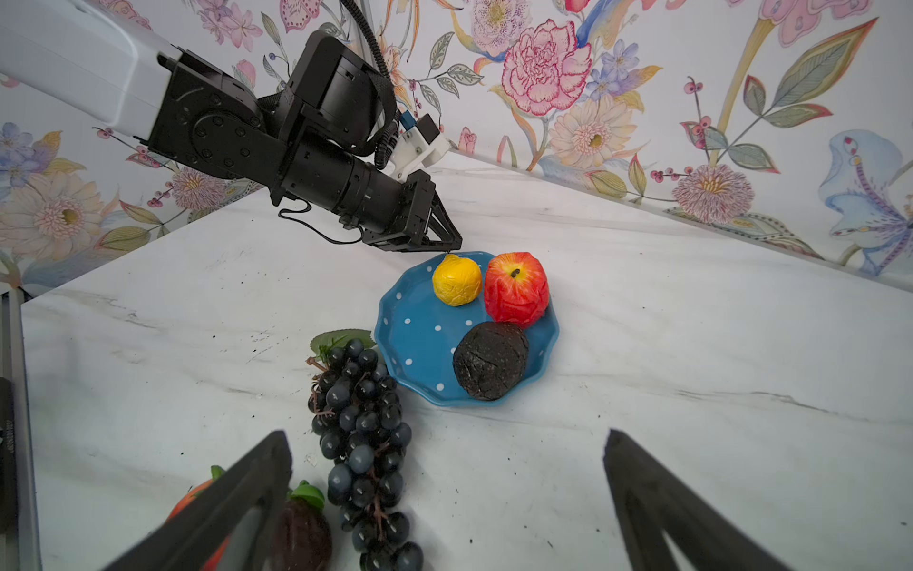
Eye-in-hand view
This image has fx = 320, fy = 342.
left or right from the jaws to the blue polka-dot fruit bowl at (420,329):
left
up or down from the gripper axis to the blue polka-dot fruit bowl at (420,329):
down
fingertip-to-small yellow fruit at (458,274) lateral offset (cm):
right: 1.1
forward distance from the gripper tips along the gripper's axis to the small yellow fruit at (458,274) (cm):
25.5
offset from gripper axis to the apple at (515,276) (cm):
right: 6.5; down: 5.4
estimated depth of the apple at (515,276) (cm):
31.2
